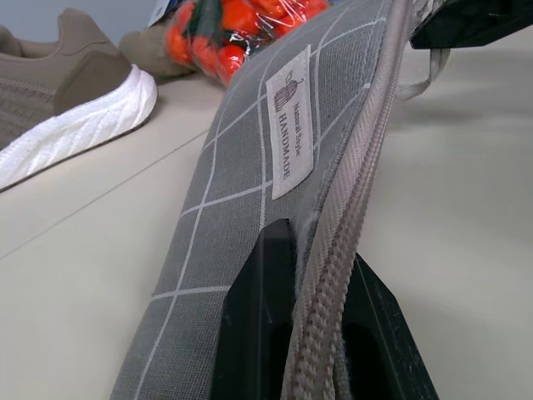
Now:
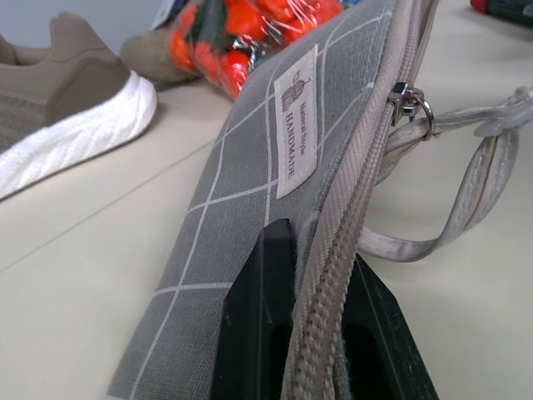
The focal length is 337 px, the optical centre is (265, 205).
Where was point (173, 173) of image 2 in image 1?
[178, 155]
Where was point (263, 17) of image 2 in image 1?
[257, 13]
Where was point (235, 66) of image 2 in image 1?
[232, 59]
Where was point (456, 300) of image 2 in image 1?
[429, 233]
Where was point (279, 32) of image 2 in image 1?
[271, 27]
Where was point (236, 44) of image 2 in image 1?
[232, 38]
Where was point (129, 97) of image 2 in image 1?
[132, 88]
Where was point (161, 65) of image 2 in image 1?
[159, 60]
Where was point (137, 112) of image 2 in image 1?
[140, 102]
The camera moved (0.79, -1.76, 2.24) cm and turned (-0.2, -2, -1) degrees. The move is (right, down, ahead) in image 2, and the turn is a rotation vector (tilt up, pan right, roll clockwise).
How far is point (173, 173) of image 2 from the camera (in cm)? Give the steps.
Match in image 1: (178, 155)
Lens distortion: small
With the camera's turn undone = (178, 155) rotated by (0.2, 2, 1) degrees = (191, 153)
Disparity in y = 153 − 173 = -20 px
Pixels from centre = 153 − 205 = -52 px
Depth = (focal length × move down − pixels from centre × move ahead) / disparity = (337 × (-1.76) − (-52) × 2.24) / (-20) = (-593.12 − (-116.48)) / (-20) = -476.64 / (-20) = 23.8 cm
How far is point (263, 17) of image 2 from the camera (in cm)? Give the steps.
Match in image 1: (257, 13)
Lens distortion: small
With the camera's turn undone = (257, 13) rotated by (0.2, 2, 1) degrees = (272, 11)
Disparity in x = 272 − 263 = 9 px, too small to triangulate
Depth ≈ 28.5 cm
